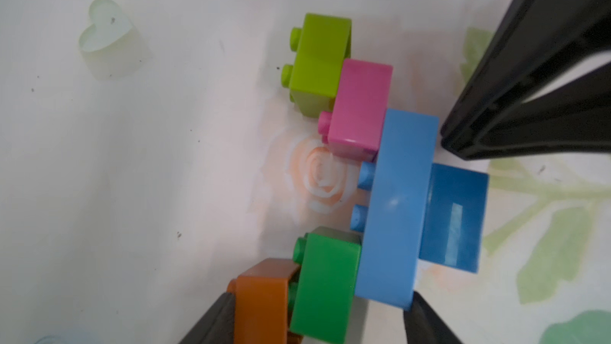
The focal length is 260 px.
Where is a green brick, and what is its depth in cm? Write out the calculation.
Pixel: (329, 249)
Edge pixels: (298, 281), (354, 290)
Span in the image = √((354 - 298)² + (290 - 281)²) = 57 px
Actual span ≈ 2.0 cm
Depth = focal length × actual span / span in the image = 260 × 2.0 / 57 = 9.1 cm
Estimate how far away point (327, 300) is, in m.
0.092
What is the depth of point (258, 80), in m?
0.144
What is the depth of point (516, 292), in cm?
11.5
